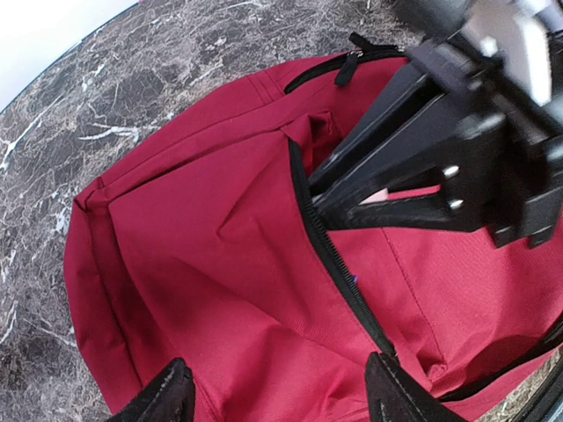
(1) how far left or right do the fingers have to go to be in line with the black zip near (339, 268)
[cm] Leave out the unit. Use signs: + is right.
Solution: 3
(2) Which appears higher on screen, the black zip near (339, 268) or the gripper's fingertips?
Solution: the black zip near (339, 268)
